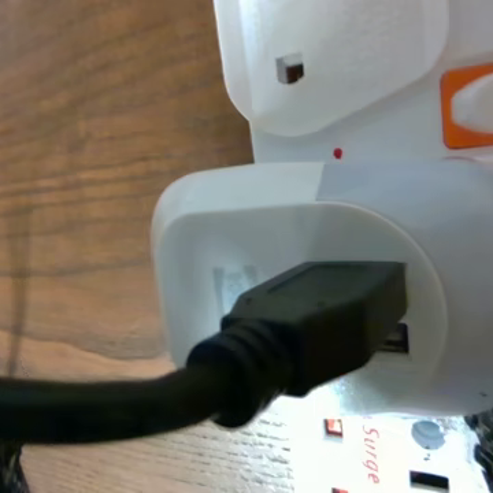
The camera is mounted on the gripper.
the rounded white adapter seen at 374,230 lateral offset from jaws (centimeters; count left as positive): -2.2
